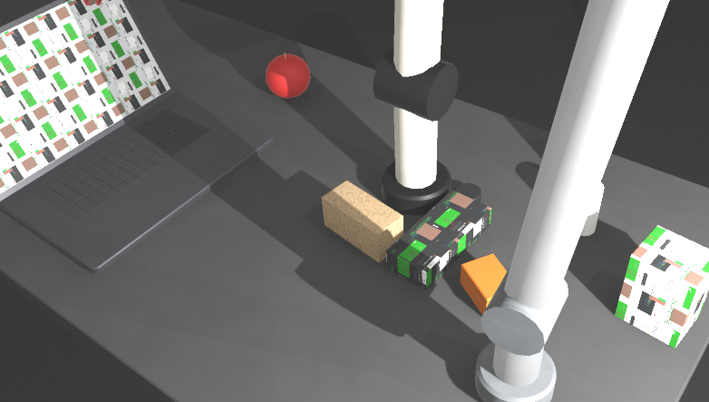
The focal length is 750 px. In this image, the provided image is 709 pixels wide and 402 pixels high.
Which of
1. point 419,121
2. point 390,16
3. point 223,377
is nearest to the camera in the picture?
point 223,377

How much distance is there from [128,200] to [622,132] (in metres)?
1.545

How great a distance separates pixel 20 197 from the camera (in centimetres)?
112.5

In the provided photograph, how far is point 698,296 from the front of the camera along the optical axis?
2.737 ft

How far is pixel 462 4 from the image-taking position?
2797 mm

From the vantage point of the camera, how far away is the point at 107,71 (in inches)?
48.52

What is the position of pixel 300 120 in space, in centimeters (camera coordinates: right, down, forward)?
(-9.1, -13.6, 125.4)

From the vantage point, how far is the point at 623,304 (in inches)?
35.10

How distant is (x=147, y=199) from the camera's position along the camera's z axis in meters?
1.106

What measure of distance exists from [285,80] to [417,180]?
342 millimetres

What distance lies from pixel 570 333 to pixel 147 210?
1.999ft

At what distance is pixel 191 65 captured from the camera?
4.613 feet

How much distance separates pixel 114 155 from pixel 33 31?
22.5 cm

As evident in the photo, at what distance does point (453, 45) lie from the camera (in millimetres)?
2576

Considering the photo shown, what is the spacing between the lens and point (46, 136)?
1.166 meters

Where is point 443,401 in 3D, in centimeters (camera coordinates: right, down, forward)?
(10.0, 22.3, 83.6)

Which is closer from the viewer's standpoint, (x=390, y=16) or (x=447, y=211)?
(x=447, y=211)

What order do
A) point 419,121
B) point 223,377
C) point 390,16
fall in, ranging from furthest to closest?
point 390,16 > point 419,121 > point 223,377

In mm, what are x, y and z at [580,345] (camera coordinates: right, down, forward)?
(266, 169, 883)

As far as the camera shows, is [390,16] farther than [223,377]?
Yes

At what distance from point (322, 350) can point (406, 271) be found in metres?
0.153

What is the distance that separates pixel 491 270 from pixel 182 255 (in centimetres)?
42.0
